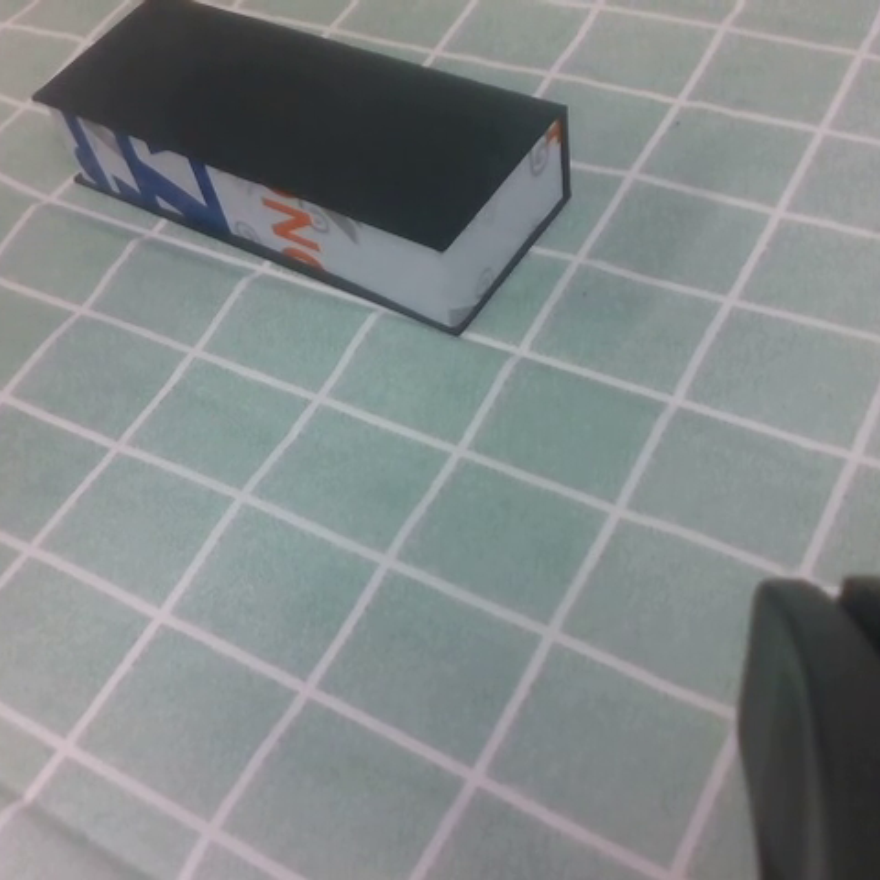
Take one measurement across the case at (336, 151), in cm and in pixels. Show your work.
Actual size ≈ 17.7 cm
Edges: (86, 50), (541, 234)
Apparent size = √((541 − 86)² + (234 − 50)²) = 491 px
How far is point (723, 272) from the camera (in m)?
0.346
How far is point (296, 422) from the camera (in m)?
0.336
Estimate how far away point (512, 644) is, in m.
0.283
